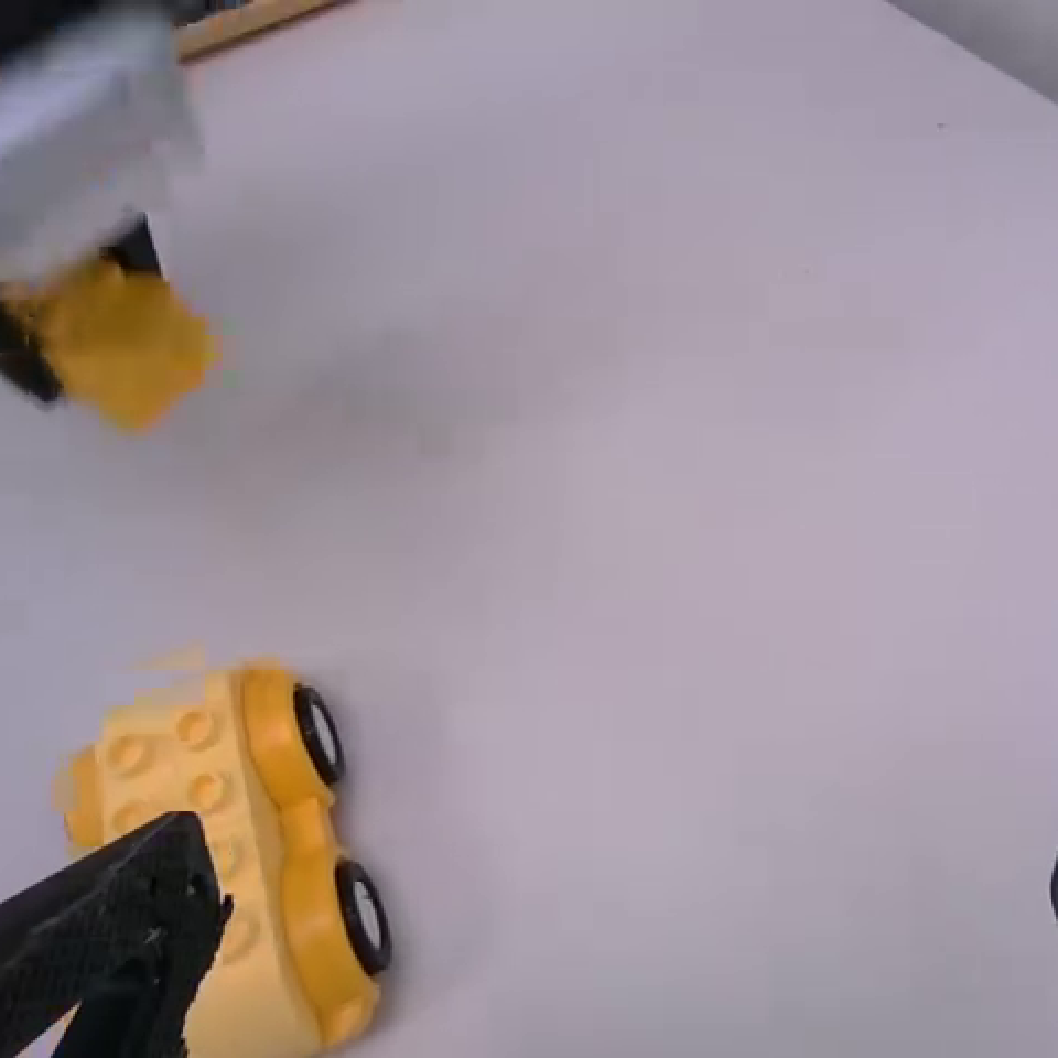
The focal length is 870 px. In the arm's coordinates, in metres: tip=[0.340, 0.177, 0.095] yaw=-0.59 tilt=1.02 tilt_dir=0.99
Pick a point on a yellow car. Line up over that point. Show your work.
Yellow car: pixel (239, 748)
Going straight down, the gripper lands at: (644, 983)
Gap right in the picture ≈ -0.094 m
Gap up in the picture ≈ 0.044 m
Picture right, in the arm's axes = (cos(yaw), sin(yaw)) = (cos(-0.59), sin(-0.59)) = (0.831, -0.556)
Picture up, in the arm's axes = (-sin(yaw), cos(yaw)) = (0.556, 0.831)
Move = gap right × picture right + gap up × picture up = -0.094 × (0.831, -0.556) + 0.044 × (0.556, 0.831) = (-0.054, 0.089) m
Goal = tip + move = (0.340, 0.177) + (-0.054, 0.089) = (0.286, 0.266) m
Distance to move = √((-0.054)² + 0.089²) = 0.104 m
Lined up before the move (within 0.02 m)? 0.104 ≥ 0.02, so no
